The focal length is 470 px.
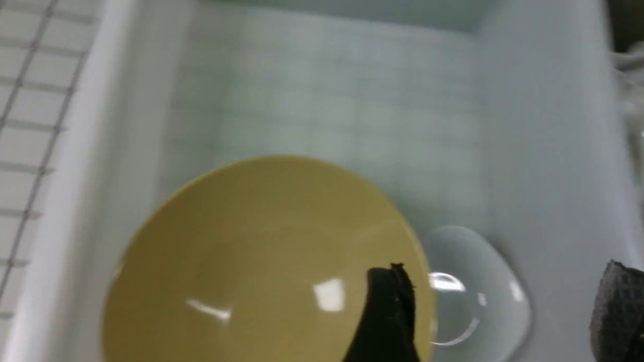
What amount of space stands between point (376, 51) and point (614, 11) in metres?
0.273

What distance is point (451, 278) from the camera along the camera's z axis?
17.09 inches

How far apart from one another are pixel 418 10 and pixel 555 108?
0.639 ft

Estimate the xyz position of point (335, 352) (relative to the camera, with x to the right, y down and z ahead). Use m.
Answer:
(0.011, 0.133, 0.367)

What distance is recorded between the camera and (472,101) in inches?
21.11

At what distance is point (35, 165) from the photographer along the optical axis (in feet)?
1.391

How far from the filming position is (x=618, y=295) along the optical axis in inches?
4.37

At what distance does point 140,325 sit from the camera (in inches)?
12.13

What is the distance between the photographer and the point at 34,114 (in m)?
0.440

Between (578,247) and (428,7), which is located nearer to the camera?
(578,247)

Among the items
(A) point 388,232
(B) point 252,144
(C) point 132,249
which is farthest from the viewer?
(B) point 252,144

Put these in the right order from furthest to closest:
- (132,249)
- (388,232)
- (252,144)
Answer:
(252,144) → (388,232) → (132,249)

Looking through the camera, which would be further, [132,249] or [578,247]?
[578,247]

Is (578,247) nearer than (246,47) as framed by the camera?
Yes

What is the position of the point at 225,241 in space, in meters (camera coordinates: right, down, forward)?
(-0.076, 0.048, 0.372)

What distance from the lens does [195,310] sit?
0.362m

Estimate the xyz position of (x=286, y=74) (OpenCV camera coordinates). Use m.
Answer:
(-0.037, -0.114, 0.505)

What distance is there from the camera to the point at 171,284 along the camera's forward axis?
0.341 metres

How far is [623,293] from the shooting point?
0.109 meters

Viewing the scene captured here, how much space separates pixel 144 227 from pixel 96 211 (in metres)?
0.030

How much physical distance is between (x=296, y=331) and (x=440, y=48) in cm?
36.3

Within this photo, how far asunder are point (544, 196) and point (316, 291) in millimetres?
225

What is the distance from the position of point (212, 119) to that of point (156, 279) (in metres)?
0.193
